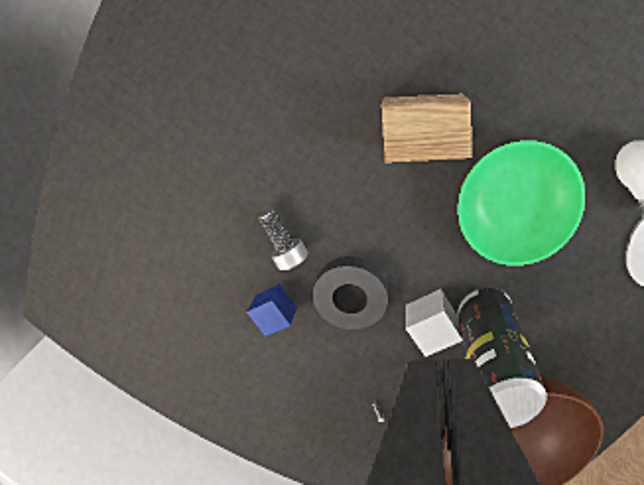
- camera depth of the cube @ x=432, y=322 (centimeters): 38
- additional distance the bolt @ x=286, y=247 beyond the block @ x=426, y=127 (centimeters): 9
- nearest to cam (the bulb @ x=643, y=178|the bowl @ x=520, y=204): bulb
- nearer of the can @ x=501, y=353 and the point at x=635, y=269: can @ x=501, y=353
